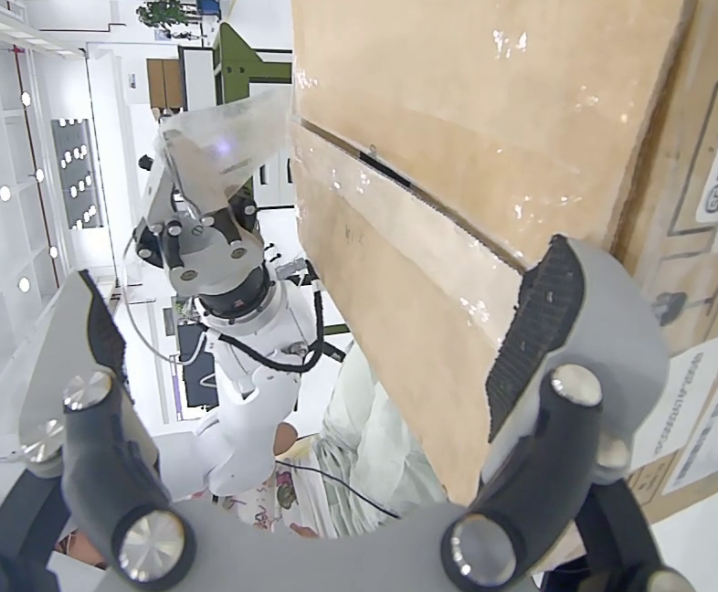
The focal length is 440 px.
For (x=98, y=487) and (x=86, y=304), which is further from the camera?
(x=86, y=304)

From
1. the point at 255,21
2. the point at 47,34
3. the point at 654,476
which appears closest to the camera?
the point at 654,476

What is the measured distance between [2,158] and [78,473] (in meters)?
7.124

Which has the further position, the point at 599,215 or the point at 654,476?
the point at 654,476

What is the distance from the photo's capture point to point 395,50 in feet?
0.547

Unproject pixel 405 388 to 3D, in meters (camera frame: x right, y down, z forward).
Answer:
(0.021, 0.045, 0.223)

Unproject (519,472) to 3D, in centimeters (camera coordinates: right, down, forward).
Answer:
(2.4, 2.7, 6.9)

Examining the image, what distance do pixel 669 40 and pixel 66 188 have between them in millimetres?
7542

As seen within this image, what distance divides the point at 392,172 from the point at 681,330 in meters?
0.130

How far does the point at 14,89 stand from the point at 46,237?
2137mm

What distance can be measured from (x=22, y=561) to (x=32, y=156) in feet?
25.338

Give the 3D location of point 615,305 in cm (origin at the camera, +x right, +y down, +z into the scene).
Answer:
(4.6, 0.2, 8.1)

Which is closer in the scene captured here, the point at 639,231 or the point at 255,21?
the point at 639,231

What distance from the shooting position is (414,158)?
0.170 m

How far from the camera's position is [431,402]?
0.195m

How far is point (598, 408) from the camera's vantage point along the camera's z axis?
0.242 ft

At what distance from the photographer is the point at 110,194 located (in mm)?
6078

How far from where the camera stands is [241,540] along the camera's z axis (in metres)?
0.063

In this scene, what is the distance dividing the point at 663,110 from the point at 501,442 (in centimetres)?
7.0

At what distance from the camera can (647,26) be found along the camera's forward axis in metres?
0.075

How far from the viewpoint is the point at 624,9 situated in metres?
0.078

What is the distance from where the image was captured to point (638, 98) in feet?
0.266

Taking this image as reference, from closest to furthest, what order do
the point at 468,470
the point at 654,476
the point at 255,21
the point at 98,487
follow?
the point at 98,487, the point at 654,476, the point at 468,470, the point at 255,21
